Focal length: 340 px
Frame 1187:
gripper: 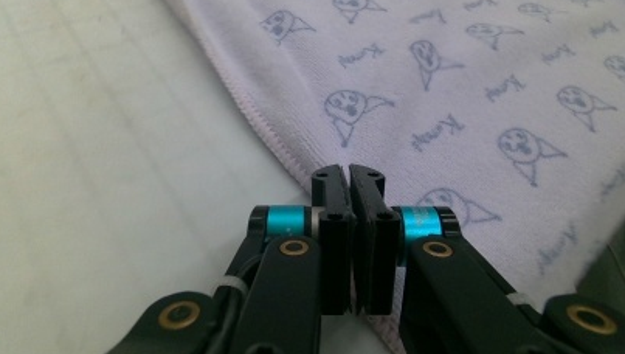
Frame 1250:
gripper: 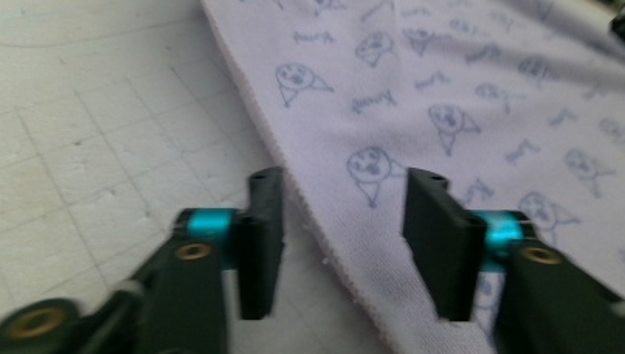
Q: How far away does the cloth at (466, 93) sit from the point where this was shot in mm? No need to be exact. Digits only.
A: 187
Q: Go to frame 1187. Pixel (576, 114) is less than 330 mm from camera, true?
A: yes
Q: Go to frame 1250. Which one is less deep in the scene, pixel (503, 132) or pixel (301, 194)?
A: pixel (301, 194)
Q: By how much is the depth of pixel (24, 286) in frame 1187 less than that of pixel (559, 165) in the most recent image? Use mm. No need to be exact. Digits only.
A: 82
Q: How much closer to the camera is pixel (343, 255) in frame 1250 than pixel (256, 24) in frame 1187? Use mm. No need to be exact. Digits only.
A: 62
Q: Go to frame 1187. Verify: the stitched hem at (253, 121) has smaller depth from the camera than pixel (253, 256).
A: no
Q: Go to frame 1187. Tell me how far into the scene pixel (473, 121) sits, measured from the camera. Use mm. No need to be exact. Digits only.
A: 149
